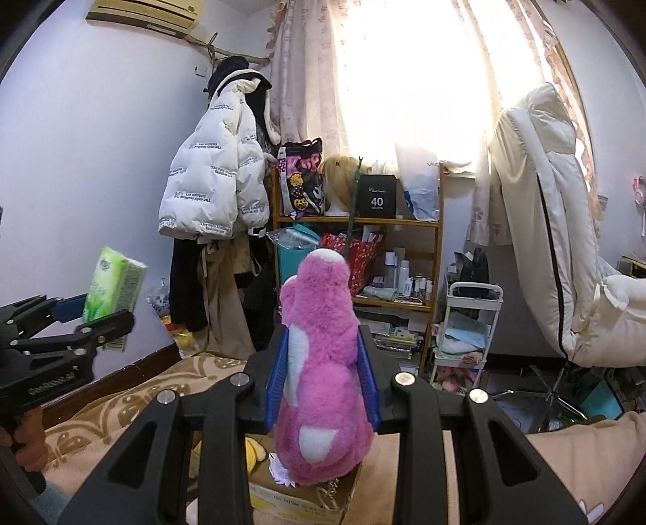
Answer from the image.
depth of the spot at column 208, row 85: 39 inches
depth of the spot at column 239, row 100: 34 inches
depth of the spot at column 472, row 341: 29 inches
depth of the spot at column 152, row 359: 42 inches
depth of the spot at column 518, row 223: 25 inches
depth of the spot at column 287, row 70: 41 inches
